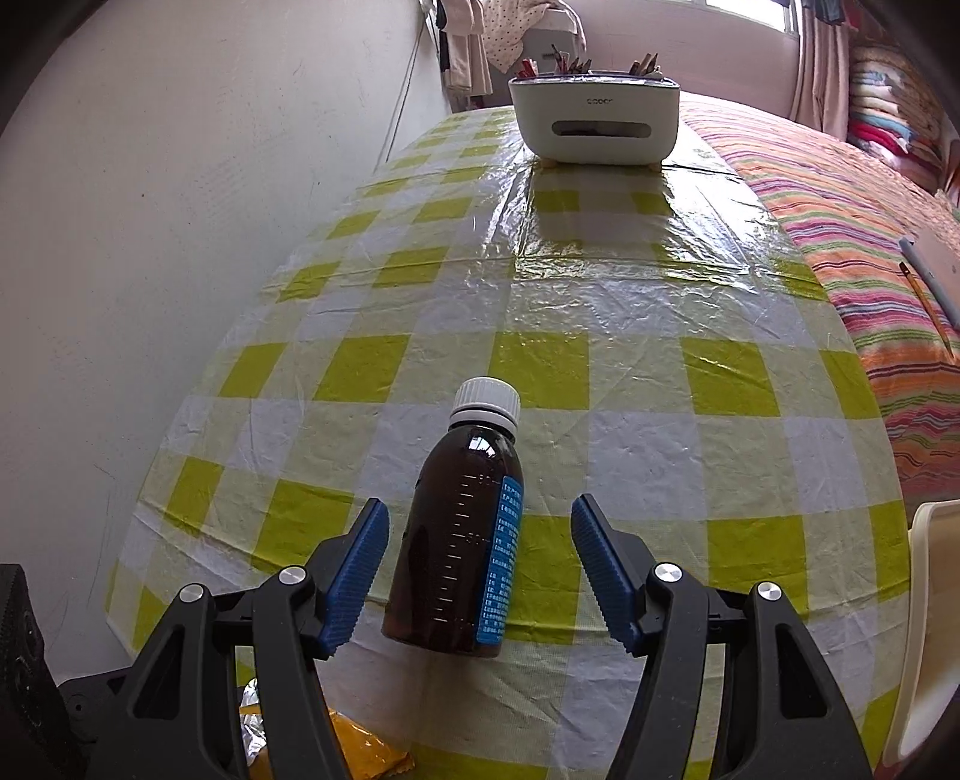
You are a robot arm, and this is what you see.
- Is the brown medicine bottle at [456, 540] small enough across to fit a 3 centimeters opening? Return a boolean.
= False
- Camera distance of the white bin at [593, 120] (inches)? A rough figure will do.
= 12
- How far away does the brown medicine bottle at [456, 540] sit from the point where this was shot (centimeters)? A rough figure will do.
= 12
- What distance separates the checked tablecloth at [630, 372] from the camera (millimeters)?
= 191
